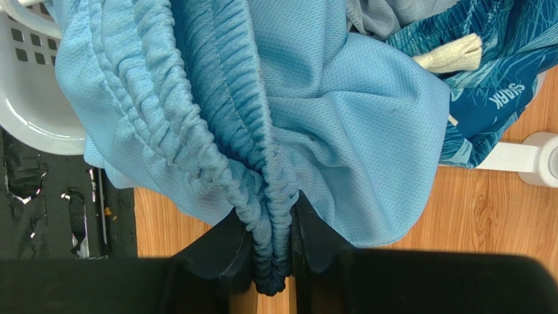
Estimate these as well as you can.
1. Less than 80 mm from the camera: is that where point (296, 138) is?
no
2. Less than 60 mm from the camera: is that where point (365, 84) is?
no
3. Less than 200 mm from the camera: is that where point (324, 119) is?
yes
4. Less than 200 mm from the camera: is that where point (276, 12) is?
yes
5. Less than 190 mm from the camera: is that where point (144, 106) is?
yes
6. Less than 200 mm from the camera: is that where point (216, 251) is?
yes
